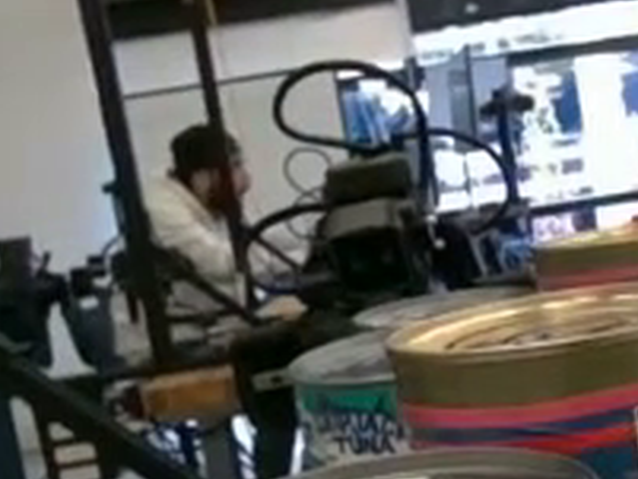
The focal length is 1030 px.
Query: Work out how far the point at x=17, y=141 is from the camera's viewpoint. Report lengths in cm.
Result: 442 cm.
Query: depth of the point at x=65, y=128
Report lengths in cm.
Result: 440 cm.
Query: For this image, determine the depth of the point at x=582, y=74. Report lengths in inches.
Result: 191 in.
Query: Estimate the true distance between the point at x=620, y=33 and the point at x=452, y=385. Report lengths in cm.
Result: 490 cm.
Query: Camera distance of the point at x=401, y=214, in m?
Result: 0.62 m.
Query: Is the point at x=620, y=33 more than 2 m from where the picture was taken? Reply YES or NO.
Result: YES.
